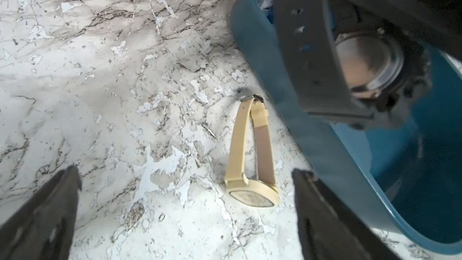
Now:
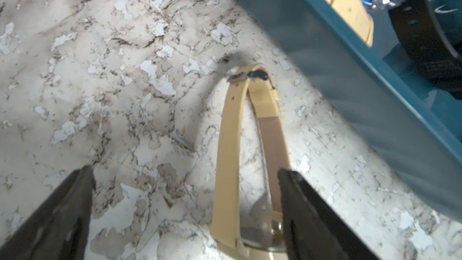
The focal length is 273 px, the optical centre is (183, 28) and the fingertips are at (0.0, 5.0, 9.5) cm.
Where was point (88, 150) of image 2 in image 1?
[156, 121]
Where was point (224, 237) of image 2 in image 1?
[235, 176]
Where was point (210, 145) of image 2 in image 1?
[225, 137]
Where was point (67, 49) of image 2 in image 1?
[152, 62]
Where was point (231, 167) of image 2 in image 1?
[239, 152]
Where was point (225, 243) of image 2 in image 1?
[236, 178]
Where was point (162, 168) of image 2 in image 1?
[196, 143]
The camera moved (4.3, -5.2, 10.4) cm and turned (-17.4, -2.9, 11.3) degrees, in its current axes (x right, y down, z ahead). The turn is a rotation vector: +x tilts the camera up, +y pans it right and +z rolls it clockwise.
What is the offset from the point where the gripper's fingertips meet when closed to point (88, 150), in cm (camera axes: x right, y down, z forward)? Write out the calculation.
In image 1: (156, 121)
Lens distortion: small
Without the rotation = (156, 121) rotated by (17.4, 2.9, -11.3) degrees = (181, 37)
Parallax in y = 37 - 150 = -113 px
Pixels from centre = 37 - 28 = 9 px
Depth = (focal length × move down - pixels from centre × move ahead) / parallax = (273 × (-5.2) - 9 × 10.4) / (-113) = (-1419.6 - 93.6) / (-113) = -1513.2 / (-113) = 13.4 cm
Right of the camera ≈ -4.7 cm
Down from the camera ≈ 5.6 cm
Offset = (right, down, depth) - fingertips = (-4.7, 5.6, 13.4) - (0.0, 5.0, 9.5) = (-4.7, 0.6, 3.9) cm
Between the fingers? no
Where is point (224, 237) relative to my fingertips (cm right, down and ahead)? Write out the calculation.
In image 1: (235, 176)
Lens distortion: small
Without the rotation = (235, 176) rotated by (17.4, 2.9, -11.3) degrees = (261, 70)
Parallax in y = 70 - 237 = -167 px
Pixels from centre = 70 - 28 = 42 px
Depth = (focal length × move down - pixels from centre × move ahead) / parallax = (273 × (-5.2) - 42 × 10.4) / (-167) = (-1419.6 - 436.8) / (-167) = -1856.4 / (-167) = 11.1 cm
Right of the camera ≈ 1.6 cm
Down from the camera ≈ 8.0 cm
Offset = (right, down, depth) - fingertips = (1.6, 8.0, 11.1) - (0.0, 5.0, 9.5) = (1.6, 3.0, 1.6) cm
Between the fingers? no
